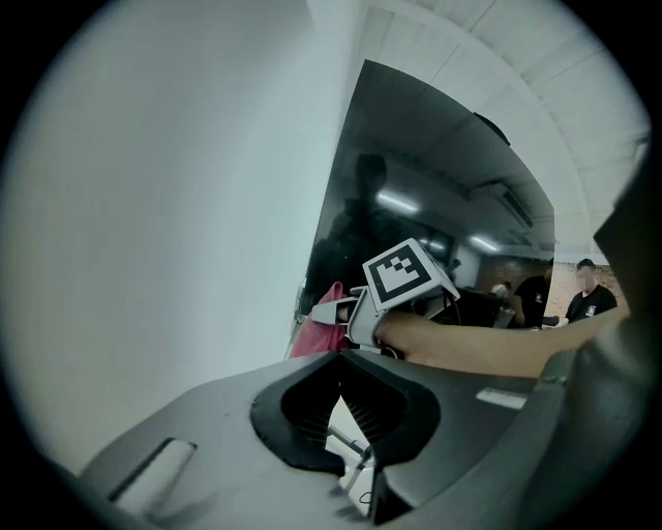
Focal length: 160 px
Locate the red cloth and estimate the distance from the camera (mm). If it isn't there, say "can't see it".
(323,329), 213 mm
